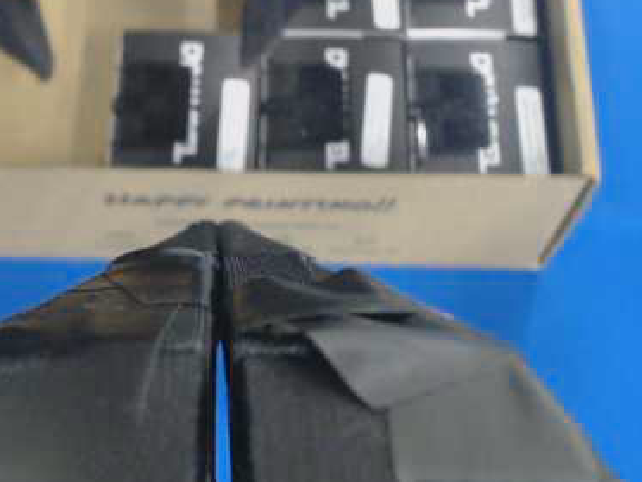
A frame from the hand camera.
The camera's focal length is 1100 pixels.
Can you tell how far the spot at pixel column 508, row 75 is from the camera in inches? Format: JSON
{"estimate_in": 13.5}
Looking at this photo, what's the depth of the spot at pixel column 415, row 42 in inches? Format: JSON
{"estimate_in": 13.5}
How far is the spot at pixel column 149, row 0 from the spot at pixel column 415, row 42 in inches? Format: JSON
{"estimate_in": 4.1}
